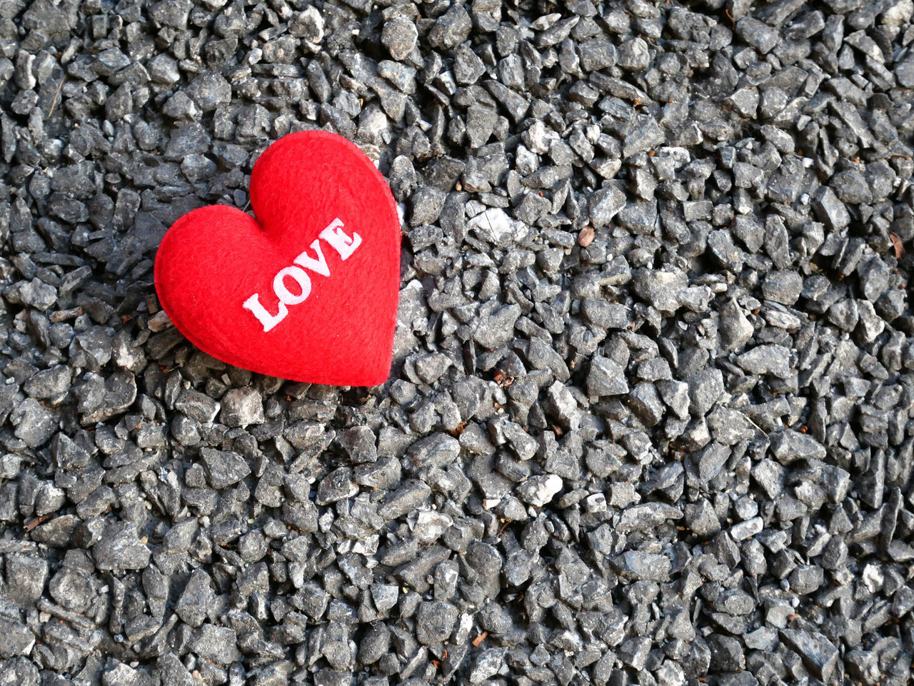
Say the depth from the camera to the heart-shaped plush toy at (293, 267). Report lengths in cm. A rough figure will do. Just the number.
38
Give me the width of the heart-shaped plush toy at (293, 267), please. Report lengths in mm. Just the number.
75
